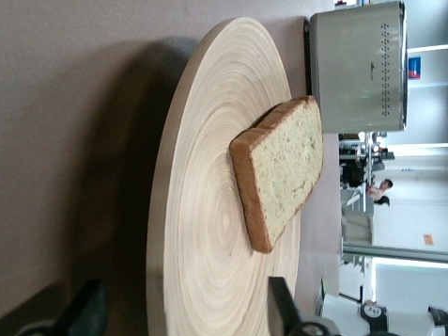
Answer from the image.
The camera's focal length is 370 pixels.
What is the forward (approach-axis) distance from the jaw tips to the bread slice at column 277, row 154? 163 mm or so.
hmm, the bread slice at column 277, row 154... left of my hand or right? Easy: right.
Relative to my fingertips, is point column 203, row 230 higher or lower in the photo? In the photo, point column 203, row 230 appears higher than the fingertips.
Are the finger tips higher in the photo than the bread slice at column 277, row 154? No.
